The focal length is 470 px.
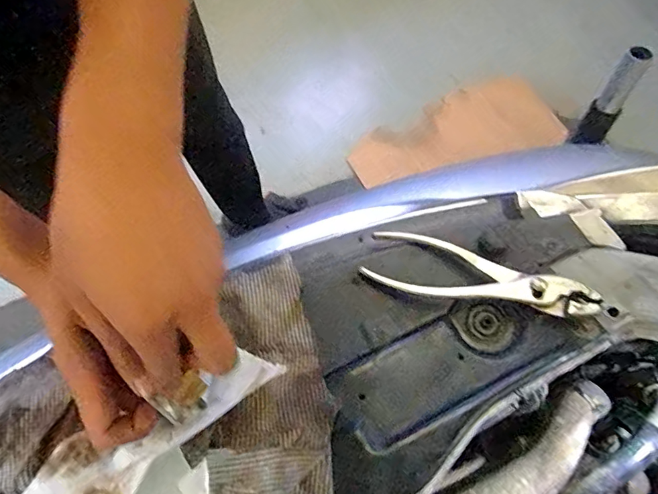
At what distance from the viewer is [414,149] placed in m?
1.387

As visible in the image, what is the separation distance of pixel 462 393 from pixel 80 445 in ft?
0.944

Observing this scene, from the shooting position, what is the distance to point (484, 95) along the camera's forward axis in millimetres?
1437

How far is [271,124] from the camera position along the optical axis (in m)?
1.454

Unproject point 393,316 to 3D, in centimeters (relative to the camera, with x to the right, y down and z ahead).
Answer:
(5.6, 6.0, 41.3)

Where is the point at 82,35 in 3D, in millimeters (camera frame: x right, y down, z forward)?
(-131, -113, 253)

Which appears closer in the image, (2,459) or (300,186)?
(2,459)

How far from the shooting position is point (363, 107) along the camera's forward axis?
153.3cm

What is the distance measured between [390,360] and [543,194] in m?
0.234

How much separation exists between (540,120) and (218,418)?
4.263 ft

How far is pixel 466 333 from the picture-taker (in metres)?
0.400

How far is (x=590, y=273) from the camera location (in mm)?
414

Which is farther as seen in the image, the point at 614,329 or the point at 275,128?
the point at 275,128

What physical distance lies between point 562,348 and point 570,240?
0.358ft

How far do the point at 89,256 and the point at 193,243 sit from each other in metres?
0.051

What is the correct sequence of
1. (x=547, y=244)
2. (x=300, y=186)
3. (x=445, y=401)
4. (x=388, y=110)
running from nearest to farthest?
(x=445, y=401), (x=547, y=244), (x=300, y=186), (x=388, y=110)

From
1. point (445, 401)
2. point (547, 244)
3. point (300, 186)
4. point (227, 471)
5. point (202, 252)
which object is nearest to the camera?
point (202, 252)

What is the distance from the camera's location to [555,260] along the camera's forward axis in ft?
1.398

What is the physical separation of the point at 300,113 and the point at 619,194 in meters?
1.164

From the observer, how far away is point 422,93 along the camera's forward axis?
151.7cm

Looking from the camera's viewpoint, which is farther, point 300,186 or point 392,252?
point 300,186

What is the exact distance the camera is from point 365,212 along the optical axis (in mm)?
601

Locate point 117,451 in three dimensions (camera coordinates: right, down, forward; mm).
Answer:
(-153, 148, 343)
